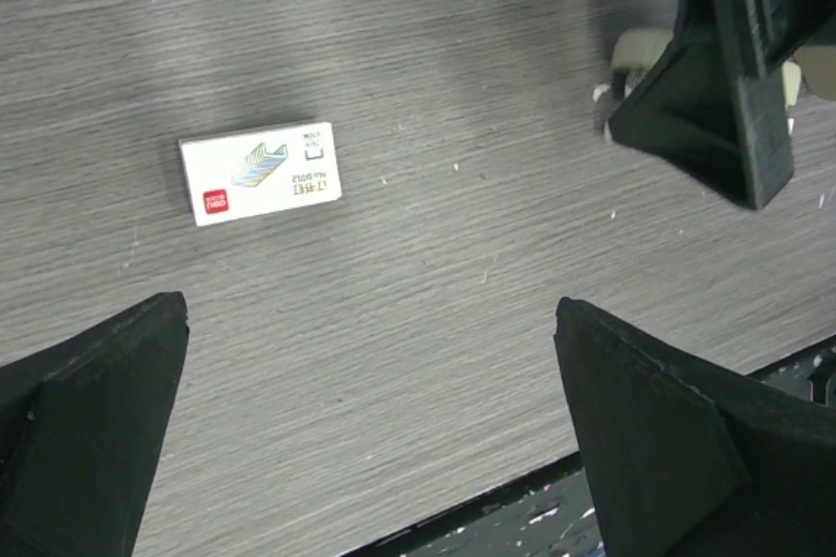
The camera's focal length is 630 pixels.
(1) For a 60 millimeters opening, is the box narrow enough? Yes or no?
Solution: yes
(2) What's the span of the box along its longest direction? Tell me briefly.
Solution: Somewhere around 54 millimeters.
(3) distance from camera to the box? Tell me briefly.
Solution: The camera is 233 millimeters from the box.
